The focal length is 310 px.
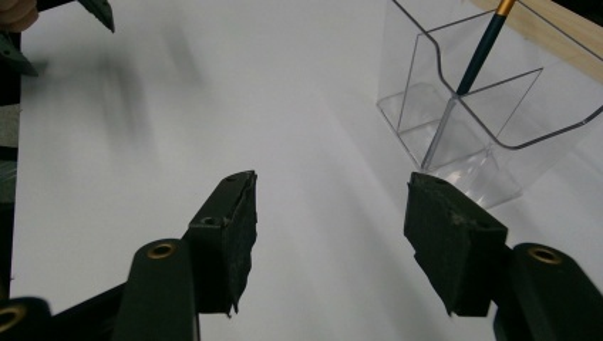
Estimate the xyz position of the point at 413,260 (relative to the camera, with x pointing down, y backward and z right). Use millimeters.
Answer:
(61, -207, 75)

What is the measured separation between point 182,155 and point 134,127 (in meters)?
0.074

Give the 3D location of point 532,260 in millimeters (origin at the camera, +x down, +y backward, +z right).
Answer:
(18, -63, 47)

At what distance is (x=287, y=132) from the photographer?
0.281 metres

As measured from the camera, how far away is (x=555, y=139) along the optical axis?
0.151 meters

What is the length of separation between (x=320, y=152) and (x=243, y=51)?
0.564ft

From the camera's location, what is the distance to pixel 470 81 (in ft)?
0.666

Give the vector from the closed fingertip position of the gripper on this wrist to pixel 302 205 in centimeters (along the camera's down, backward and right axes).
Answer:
(2.0, -12.8, -0.8)

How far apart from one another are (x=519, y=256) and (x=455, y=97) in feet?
0.404

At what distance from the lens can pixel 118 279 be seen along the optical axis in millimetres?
229

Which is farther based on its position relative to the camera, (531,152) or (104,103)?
(104,103)

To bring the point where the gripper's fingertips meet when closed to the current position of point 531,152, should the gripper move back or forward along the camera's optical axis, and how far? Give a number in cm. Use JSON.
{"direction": "forward", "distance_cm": 4.3}

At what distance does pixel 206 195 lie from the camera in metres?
0.258

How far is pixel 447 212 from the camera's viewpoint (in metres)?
0.076

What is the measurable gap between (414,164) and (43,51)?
47.9 centimetres

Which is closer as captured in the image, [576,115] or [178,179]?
[576,115]

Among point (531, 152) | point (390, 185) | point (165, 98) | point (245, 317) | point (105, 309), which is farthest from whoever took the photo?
point (165, 98)

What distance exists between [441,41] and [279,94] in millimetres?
160

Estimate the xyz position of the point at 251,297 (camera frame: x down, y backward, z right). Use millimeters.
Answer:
(86, -209, -34)

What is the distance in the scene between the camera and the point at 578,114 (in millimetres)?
167

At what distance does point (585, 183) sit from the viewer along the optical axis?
222 mm

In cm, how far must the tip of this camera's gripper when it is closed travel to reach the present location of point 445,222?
4.5

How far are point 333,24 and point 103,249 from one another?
0.324 m

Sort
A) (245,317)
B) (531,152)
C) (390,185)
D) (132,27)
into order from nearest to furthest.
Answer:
(531,152) → (245,317) → (390,185) → (132,27)

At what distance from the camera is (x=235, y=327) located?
7.90 inches

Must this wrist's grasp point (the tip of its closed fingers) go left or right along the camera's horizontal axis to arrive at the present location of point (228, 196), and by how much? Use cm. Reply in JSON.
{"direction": "left", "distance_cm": 2.8}

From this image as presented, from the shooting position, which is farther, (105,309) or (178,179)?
(178,179)
